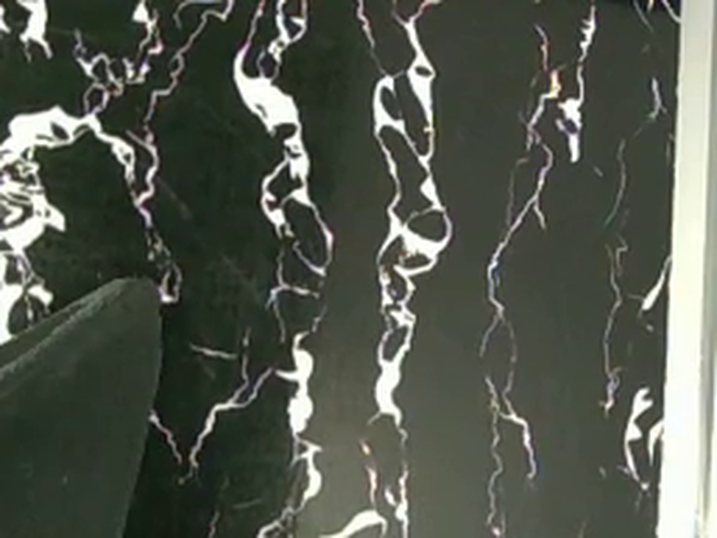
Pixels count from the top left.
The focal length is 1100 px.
What's the z-distance of the spot at pixel [464, 450] from the camera in inches?
16.8 inches

How far off is the spot at pixel [492, 450] from whoever took this picture in inches?
17.0 inches

depth of the spot at pixel [612, 255]
(in inches)
17.8 inches

Does the camera see the spot at pixel [202, 23] from a shorter distance than the spot at pixel [9, 452]?
no

What's the camera depth reading for the spot at pixel [316, 355] in inches?
16.3 inches

what depth is the spot at pixel [592, 383] at
(in inches)
17.5 inches

